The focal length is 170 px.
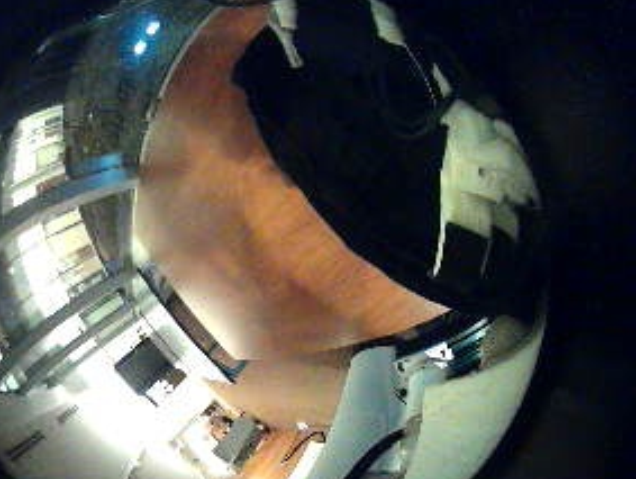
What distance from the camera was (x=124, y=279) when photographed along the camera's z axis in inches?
37.01

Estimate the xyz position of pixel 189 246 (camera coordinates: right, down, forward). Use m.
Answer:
(-0.282, 0.005, 0.305)

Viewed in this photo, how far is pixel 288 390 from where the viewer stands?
69.42 inches

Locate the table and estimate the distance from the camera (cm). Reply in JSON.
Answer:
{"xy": [239, 243], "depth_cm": 26.9}

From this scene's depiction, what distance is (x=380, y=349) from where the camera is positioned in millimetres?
1023

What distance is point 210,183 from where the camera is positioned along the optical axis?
24.3 centimetres

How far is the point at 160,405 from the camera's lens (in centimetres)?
197.5

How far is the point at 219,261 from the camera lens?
0.972ft

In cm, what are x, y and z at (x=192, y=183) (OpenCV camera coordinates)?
(-21.8, -11.7, 25.0)

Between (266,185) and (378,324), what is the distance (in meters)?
0.27

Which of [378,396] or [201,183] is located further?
[378,396]

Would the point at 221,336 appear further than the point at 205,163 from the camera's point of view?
Yes

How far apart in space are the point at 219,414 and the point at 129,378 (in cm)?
487.2

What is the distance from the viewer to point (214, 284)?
1.065ft

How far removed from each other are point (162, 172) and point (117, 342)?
543.4 cm

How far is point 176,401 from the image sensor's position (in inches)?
101.83

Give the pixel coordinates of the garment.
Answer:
(351, 120)

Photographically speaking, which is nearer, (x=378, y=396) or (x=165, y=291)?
(x=378, y=396)

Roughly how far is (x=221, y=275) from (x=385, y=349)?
1.17 metres
